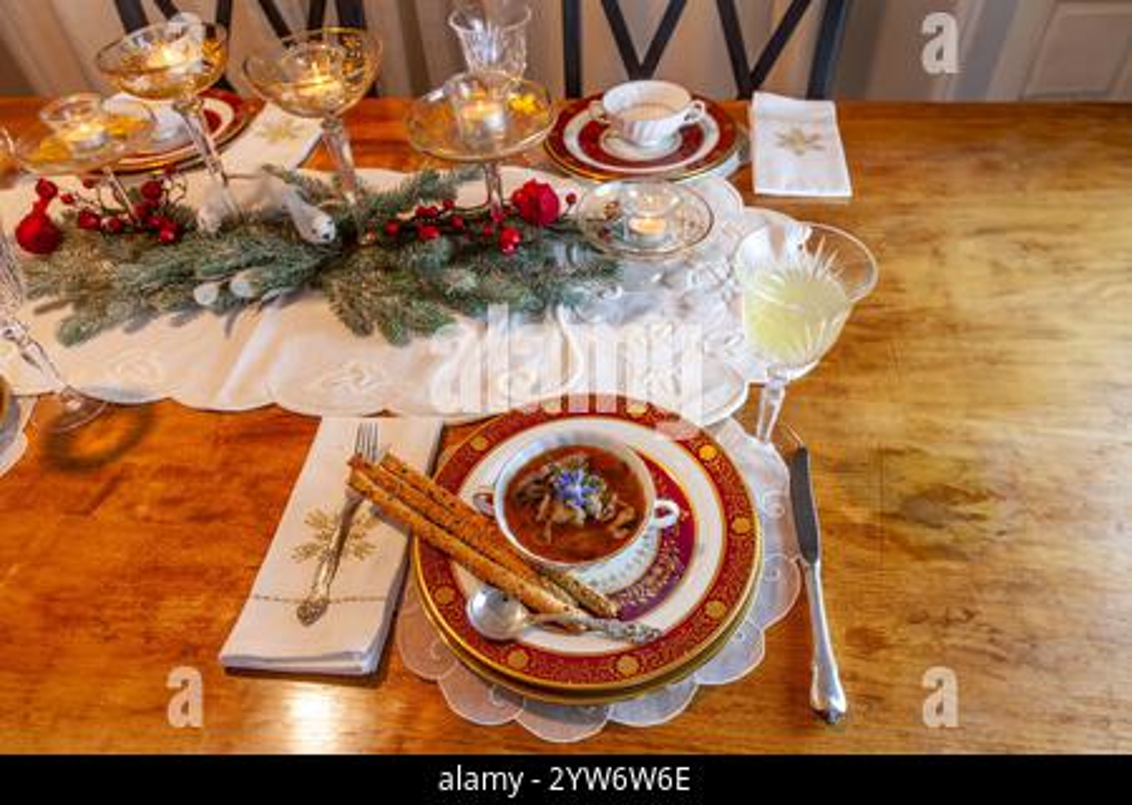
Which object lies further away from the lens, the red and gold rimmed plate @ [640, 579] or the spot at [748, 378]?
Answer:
spot at [748, 378]
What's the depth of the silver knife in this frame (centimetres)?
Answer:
75
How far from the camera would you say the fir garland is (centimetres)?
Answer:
106
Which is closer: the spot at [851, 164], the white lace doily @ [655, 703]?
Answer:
white lace doily @ [655, 703]
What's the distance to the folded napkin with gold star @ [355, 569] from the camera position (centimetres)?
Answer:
78
